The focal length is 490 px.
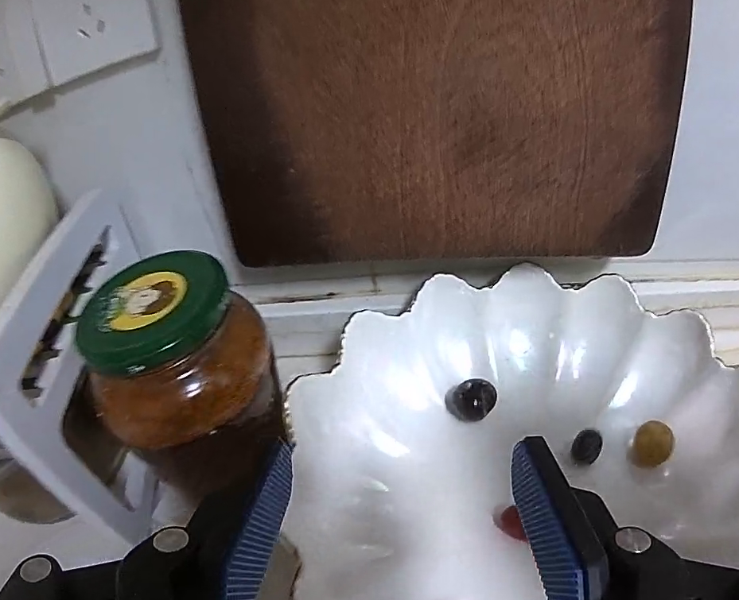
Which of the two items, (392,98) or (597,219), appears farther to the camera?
(597,219)

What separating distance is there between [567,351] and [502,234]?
101 millimetres

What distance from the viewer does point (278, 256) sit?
0.999 feet

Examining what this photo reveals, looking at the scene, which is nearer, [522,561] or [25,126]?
[522,561]

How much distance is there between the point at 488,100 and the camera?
0.770ft

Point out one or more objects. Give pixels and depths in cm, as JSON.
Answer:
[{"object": "green-lidded jar", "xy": [176, 354], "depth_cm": 19.8}, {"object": "smaller dark berry", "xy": [586, 446], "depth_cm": 26.1}, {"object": "dark round fruit", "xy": [471, 400], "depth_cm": 29.6}, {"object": "white scalloped dish", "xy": [407, 577], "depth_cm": 22.7}, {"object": "grey rack", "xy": [41, 362], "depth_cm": 21.3}, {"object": "yellow-brown fruit", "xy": [654, 443], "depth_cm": 25.0}]

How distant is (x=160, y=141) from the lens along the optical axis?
28.7cm

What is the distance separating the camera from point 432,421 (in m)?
0.303

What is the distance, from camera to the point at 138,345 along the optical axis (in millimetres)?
194

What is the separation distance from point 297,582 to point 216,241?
0.778ft

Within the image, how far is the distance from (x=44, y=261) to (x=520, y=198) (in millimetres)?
265

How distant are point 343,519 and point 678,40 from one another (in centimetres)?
31.5

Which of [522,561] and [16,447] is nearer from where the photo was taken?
[16,447]

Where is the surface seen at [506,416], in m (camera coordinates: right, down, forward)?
(0.089, 0.076, 0.304)

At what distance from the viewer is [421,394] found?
0.307m

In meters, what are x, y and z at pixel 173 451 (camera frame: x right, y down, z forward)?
(-0.096, 0.072, 0.215)

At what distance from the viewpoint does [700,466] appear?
23.7 cm

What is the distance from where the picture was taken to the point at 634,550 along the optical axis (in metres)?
0.068
